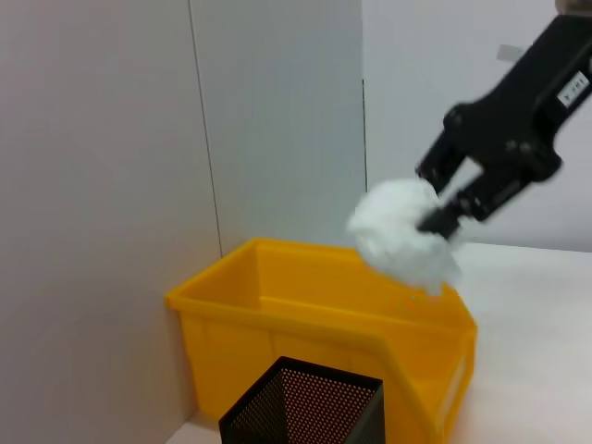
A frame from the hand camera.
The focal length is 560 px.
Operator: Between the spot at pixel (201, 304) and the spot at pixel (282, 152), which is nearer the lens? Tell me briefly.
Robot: The spot at pixel (201, 304) is nearer.
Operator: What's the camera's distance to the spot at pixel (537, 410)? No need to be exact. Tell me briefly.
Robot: 0.46m from the camera.
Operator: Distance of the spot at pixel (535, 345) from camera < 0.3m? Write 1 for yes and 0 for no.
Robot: 0
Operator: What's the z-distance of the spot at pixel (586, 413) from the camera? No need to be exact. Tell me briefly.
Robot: It's 0.46m away.
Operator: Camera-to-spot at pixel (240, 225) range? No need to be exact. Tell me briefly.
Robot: It's 0.54m away.
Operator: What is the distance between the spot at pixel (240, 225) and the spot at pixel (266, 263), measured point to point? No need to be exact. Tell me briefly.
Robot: approx 0.05m
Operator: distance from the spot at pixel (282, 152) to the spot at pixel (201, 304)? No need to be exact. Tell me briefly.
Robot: Estimated: 0.24m.
